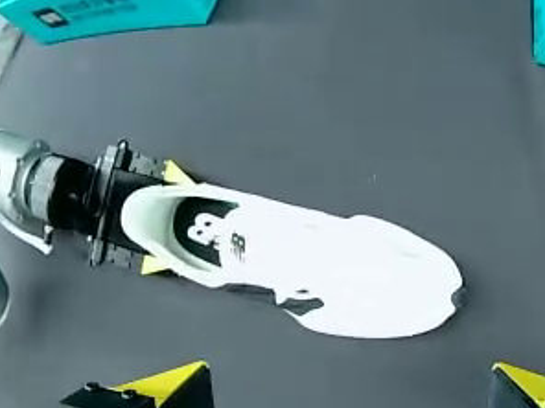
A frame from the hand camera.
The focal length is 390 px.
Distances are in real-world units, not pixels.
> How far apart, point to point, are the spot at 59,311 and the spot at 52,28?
around 17.0 inches
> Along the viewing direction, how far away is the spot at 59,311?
around 18.2 inches
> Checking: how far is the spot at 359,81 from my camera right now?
around 15.2 inches
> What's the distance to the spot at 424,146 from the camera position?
around 14.0 inches
